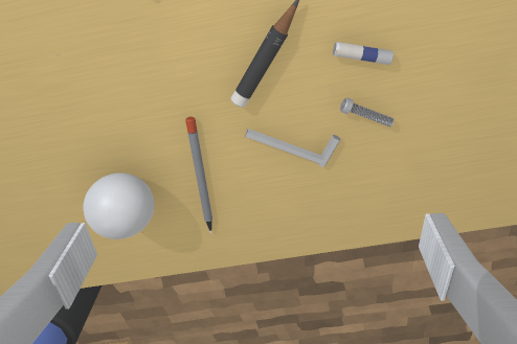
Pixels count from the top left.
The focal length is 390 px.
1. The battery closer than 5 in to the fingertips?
no
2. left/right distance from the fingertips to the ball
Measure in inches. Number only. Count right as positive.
-4.7
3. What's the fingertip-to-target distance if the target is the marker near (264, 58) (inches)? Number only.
7.6
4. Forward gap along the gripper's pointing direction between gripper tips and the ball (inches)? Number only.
6.0
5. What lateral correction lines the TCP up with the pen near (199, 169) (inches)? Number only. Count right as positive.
-2.5
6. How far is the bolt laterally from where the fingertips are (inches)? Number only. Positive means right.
3.1
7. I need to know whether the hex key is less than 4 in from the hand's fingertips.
no
